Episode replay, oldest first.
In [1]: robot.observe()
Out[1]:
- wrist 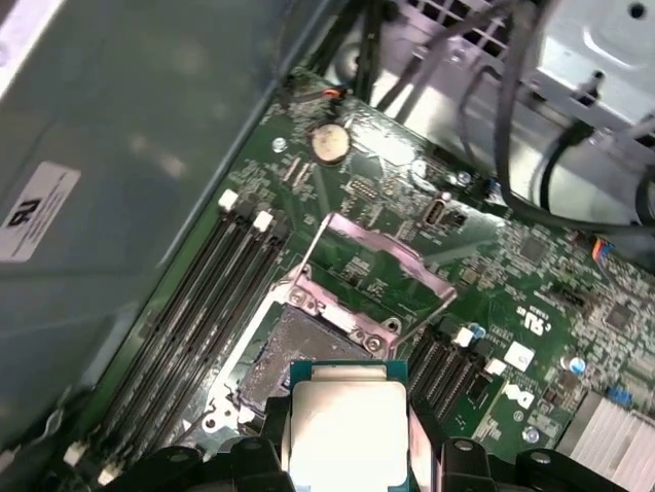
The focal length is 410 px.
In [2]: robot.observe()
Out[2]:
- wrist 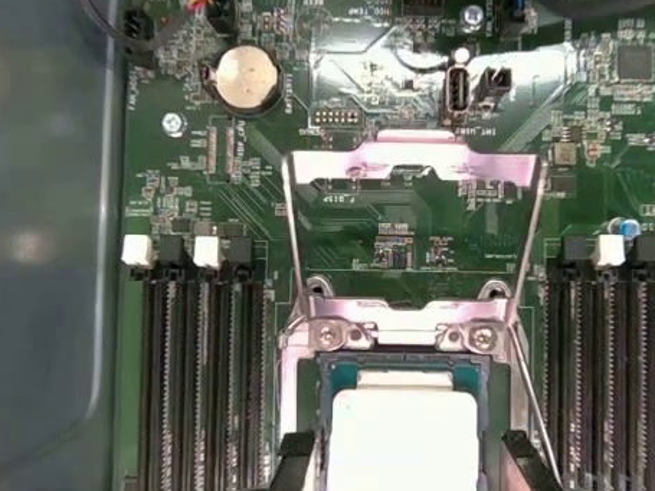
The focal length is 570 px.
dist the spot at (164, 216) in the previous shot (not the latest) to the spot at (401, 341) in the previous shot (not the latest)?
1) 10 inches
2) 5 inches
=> 2
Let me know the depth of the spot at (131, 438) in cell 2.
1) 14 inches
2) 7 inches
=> 2
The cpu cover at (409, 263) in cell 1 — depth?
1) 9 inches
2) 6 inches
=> 1
